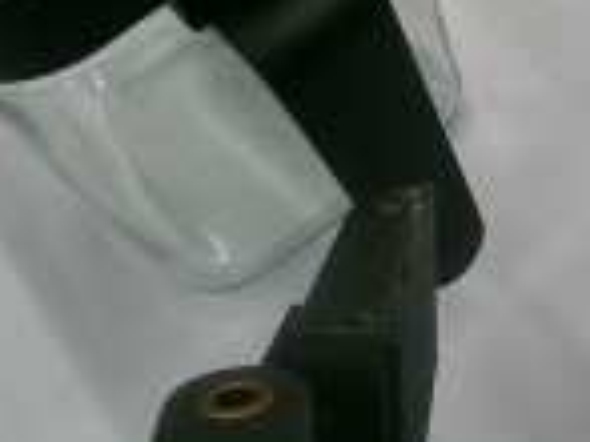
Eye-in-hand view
Compute the depth of the jar @ column 206, row 158 in camera coordinates. Measure in millimetres. Answer in JSON.
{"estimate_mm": 149}
How far back from the lens is the surface at column 295, row 78 in millimetres? Answer in JSON.
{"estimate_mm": 108}
